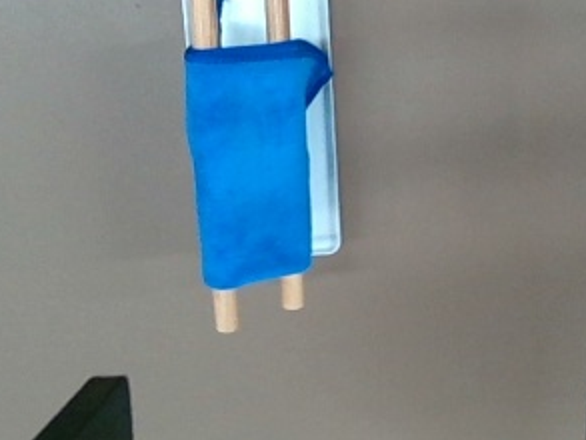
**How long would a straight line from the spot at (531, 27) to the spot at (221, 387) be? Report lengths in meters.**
~0.391 m

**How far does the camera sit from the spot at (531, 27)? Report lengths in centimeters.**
~57.4 cm

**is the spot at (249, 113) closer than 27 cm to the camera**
no

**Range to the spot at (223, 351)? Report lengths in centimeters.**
~67.2 cm

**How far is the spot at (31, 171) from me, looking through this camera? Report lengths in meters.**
~0.634 m

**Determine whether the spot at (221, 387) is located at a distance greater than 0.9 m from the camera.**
no

